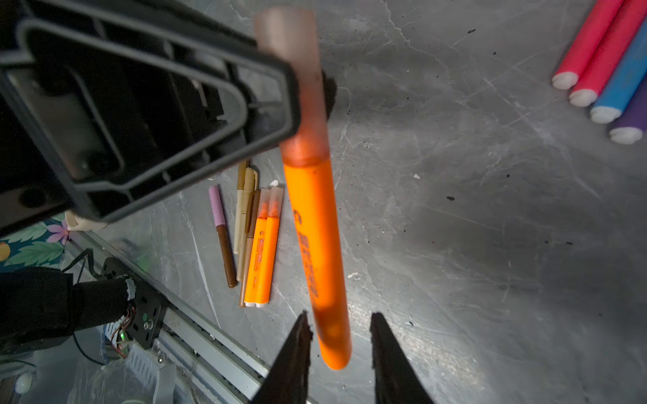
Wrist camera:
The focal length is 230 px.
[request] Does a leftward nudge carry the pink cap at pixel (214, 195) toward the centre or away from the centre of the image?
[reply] Away from the centre
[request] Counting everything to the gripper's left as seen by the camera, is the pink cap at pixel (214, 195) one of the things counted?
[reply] Yes
